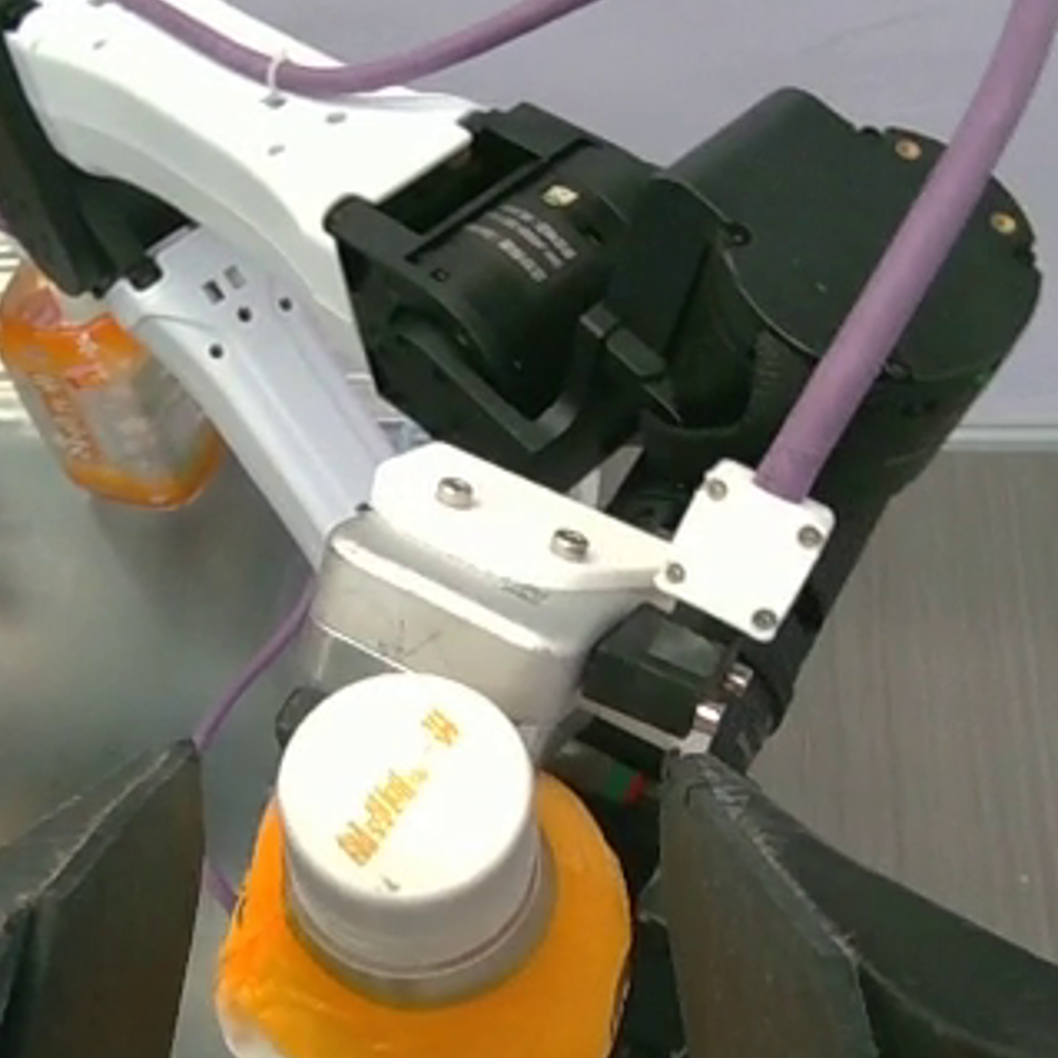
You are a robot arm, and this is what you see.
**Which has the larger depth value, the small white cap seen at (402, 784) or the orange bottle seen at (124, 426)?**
orange bottle

